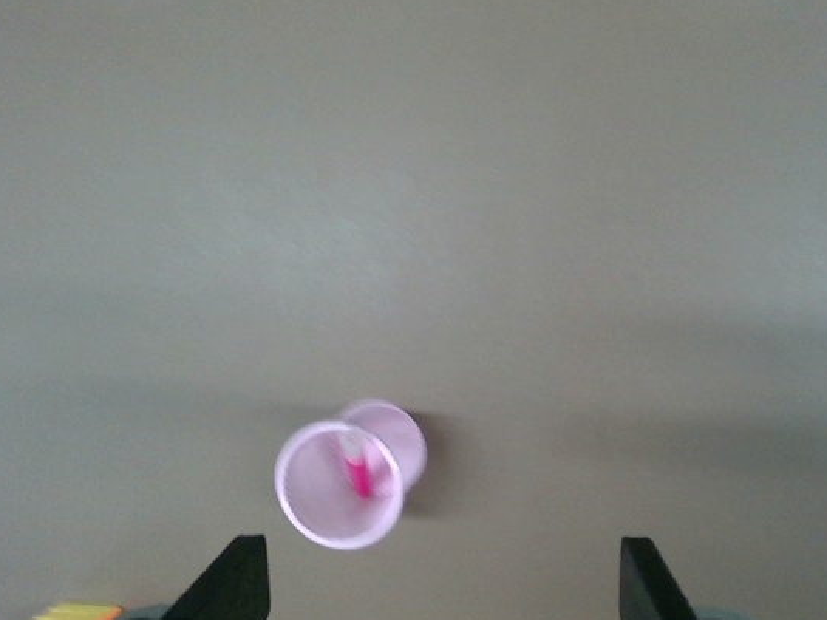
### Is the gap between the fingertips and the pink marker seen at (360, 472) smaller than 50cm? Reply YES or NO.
YES.

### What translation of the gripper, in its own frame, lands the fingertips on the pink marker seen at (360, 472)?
Left by 8.8cm / down by 6.7cm / forward by 31.5cm.

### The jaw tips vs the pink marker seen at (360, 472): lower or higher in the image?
Lower.

